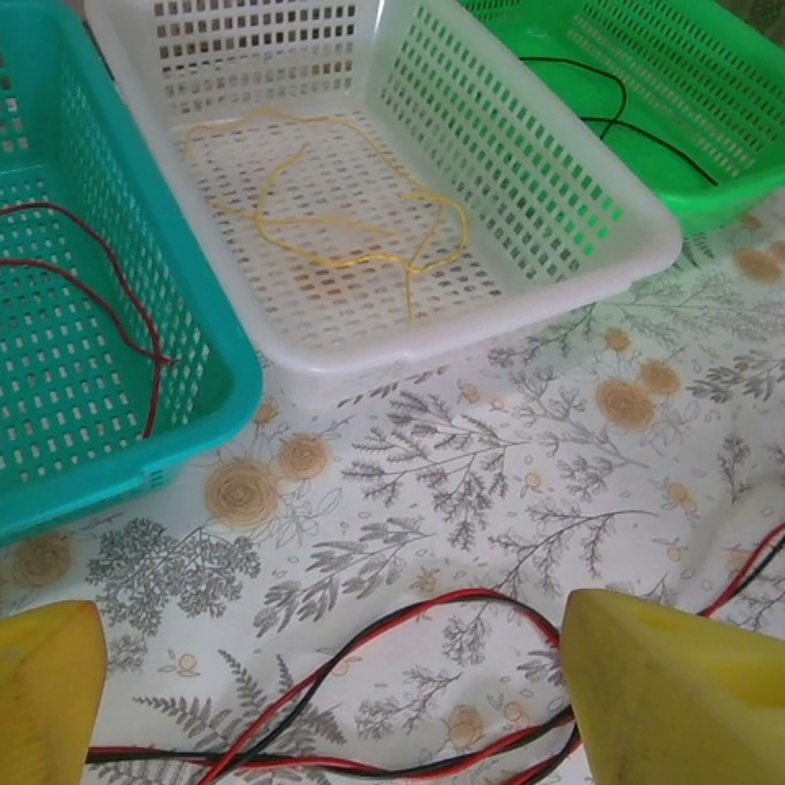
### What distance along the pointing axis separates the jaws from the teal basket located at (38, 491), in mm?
around 121 mm

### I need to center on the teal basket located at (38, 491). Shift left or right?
left

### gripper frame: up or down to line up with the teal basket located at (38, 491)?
down

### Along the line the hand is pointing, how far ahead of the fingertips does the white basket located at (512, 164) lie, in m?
around 0.402 m

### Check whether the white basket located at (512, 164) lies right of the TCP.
yes

